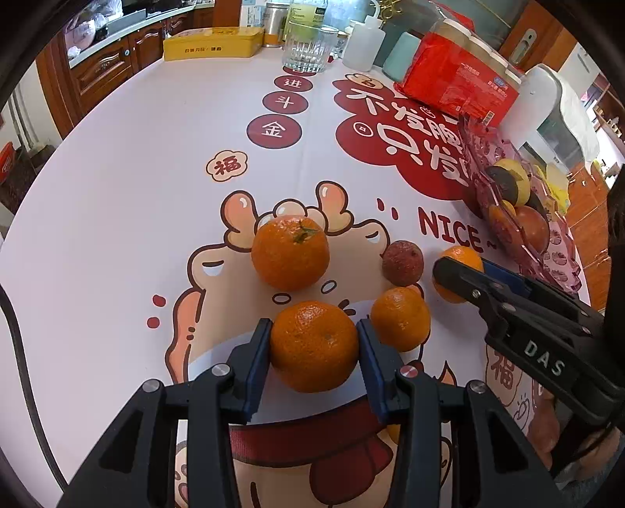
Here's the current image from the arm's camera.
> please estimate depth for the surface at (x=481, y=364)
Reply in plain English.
The camera is 6.3 in from the surface at (x=481, y=364).
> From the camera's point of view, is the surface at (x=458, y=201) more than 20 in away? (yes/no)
No.
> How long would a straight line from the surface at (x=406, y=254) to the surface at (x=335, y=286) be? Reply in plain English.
Estimated: 2.1 in.
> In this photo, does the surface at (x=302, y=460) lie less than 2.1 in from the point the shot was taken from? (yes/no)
No.
